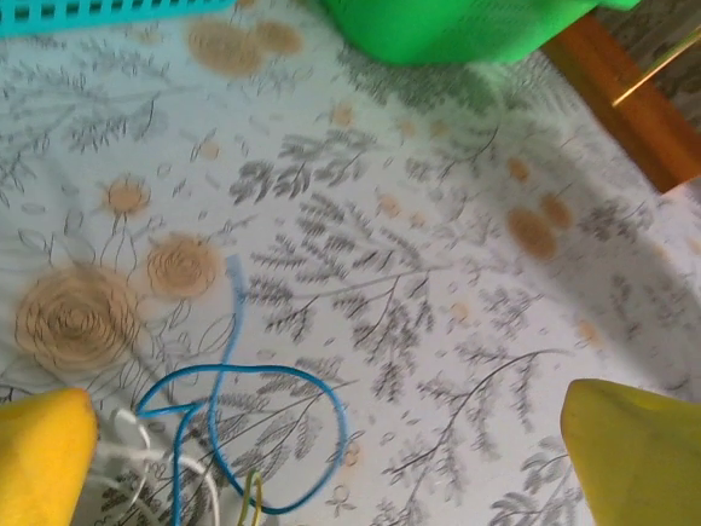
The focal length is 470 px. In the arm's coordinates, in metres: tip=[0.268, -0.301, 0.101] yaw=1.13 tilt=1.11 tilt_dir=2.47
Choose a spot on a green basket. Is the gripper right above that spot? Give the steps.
Green basket: at (415, 5)
Spot straight below the gripper: (220, 473)
Gap right in the picture: about 0.070 m
Gap up in the picture: about 0.238 m
Picture right, in the arm's axes = (cos(yaw), sin(yaw)) = (cos(1.13), sin(1.13)) = (0.427, 0.904)
Picture up, in the arm's axes = (-sin(yaw), cos(yaw)) = (-0.904, 0.427)
Move = gap right * picture right + gap up * picture up = 0.070 * (0.427, 0.904) + 0.238 * (-0.904, 0.427) = (-0.185, 0.165) m
Goal = tip + move = (0.268, -0.301) + (-0.185, 0.165) = (0.083, -0.136) m
Length of the move = sqrt((-0.185)^2 + 0.165^2) = 0.248 m
Lined up (within 0.02 m)? 0.248 >= 0.02, so no
